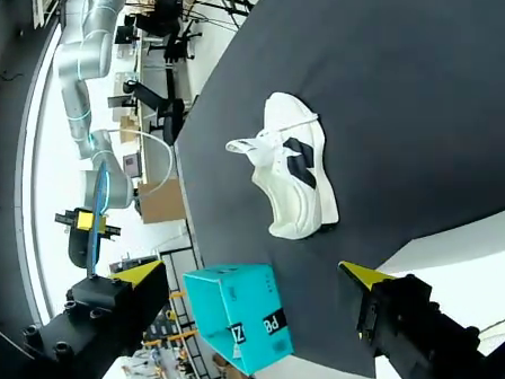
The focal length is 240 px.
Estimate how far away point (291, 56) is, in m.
0.474
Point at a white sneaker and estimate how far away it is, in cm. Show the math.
Location: (285, 150)
Endpoints: (255, 184), (322, 148)
Size in pixels = √((322 − 255)² + (184 − 148)²) = 76 px
True size ≈ 14.2 cm
Distance from the camera = focal length × true size ÷ size in pixels = 240 × 14.2 ÷ 76 = 44.8 cm
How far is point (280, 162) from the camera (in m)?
0.399
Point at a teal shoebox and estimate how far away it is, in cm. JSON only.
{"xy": [238, 314], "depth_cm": 51.3}
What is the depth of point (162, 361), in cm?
244.9
